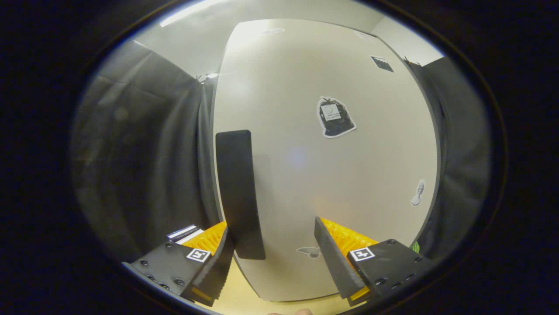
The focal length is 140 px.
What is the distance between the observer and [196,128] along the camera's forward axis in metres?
0.77

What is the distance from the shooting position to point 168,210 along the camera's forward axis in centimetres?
49.8

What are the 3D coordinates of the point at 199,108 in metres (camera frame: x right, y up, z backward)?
(-0.597, 0.448, -0.824)

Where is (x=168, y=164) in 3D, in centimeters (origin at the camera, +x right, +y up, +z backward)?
(-58.9, -0.9, -56.6)

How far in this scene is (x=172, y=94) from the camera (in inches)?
22.75

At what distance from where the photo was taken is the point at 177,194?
55.4 cm

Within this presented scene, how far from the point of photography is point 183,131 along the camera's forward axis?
688 millimetres

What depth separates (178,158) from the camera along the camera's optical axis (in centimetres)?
62.8

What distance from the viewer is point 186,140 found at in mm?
698

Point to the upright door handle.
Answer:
(238, 192)

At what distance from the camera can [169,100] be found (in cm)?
56.5
